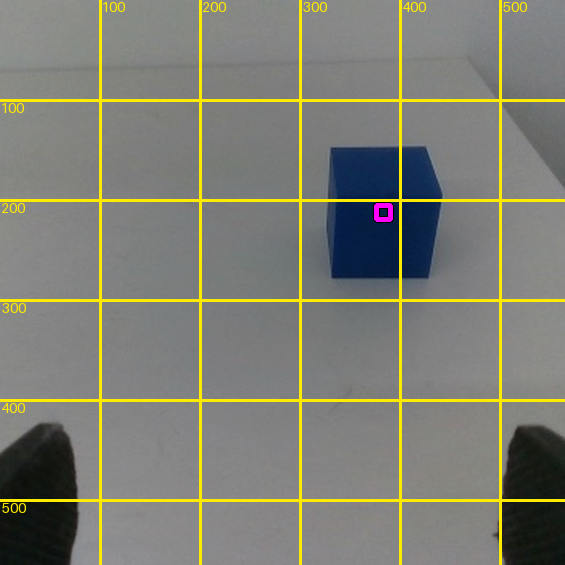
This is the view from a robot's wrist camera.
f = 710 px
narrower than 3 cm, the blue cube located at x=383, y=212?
No

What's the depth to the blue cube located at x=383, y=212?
34.6 cm

